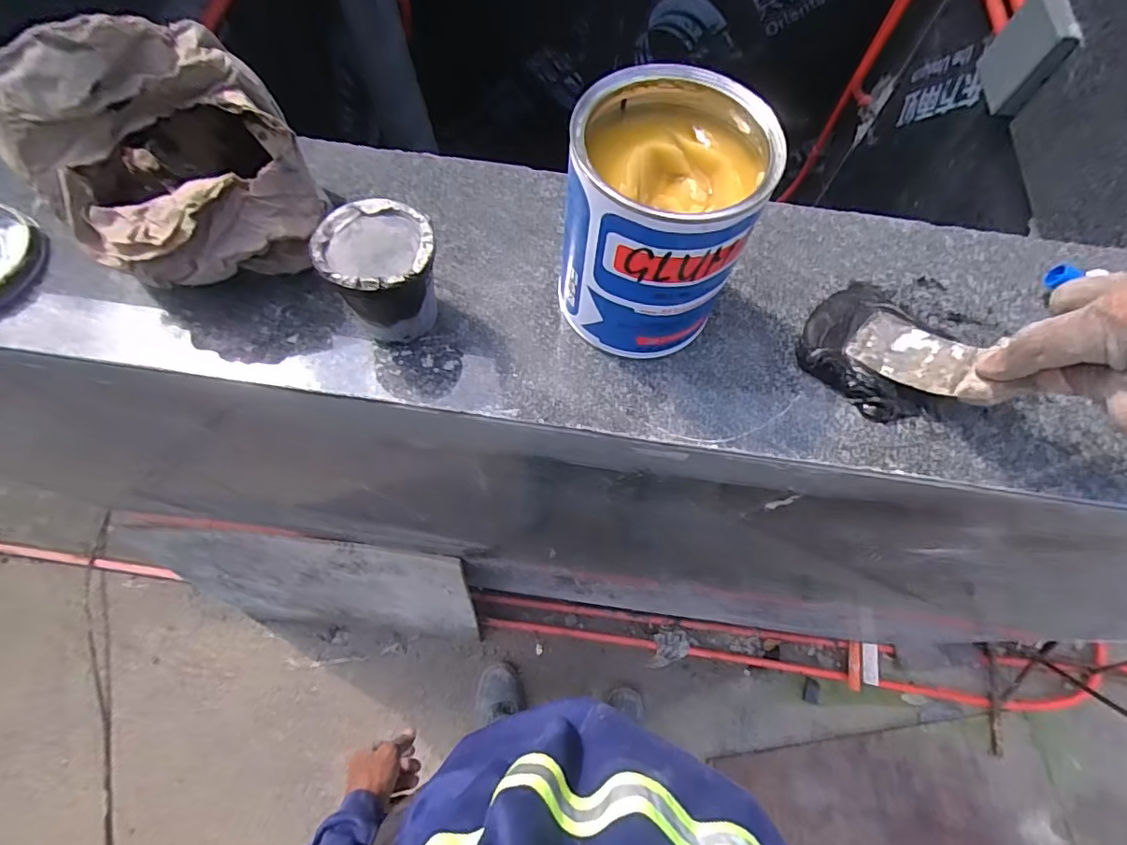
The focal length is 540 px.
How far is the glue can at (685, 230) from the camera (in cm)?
31.0
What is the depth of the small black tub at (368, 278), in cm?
31.9
